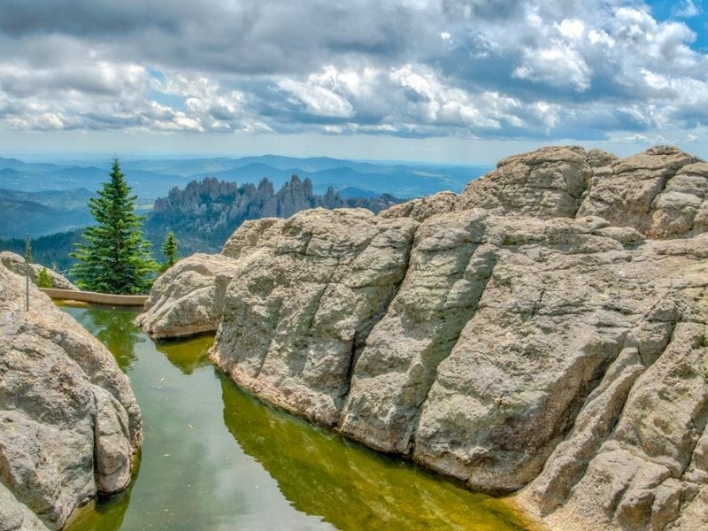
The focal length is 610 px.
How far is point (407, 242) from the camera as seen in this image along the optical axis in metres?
25.1

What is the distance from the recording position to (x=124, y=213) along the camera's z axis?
208 feet

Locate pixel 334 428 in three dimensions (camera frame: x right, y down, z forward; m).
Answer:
(-0.71, 6.08, 22.57)

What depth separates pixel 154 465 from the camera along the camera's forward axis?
1960 cm

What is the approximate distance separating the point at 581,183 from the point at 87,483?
77.4 feet

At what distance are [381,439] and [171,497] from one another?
710cm

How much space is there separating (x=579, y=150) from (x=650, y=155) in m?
3.19

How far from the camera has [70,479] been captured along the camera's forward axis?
16067mm

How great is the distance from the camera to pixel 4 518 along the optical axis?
41.4 feet

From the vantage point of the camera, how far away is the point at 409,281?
23334mm

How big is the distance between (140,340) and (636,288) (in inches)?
1000

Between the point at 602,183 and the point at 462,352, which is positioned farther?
the point at 602,183

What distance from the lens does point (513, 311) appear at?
20417mm

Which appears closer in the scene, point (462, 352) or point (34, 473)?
point (34, 473)

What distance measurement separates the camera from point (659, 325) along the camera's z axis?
17.8 meters

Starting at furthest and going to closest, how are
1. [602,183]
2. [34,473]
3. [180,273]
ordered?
[180,273] > [602,183] > [34,473]

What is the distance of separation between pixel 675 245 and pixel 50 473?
66.0 ft

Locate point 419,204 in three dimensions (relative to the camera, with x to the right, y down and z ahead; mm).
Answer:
(3379, -3110, 31184)

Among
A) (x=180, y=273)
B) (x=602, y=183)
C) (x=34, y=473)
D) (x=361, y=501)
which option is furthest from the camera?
(x=180, y=273)

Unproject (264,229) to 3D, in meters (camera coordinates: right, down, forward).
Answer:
(-6.50, -2.59, 43.78)

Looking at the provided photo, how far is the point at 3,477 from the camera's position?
46.9ft

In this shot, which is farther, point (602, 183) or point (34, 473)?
point (602, 183)

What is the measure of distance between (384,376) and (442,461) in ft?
12.0
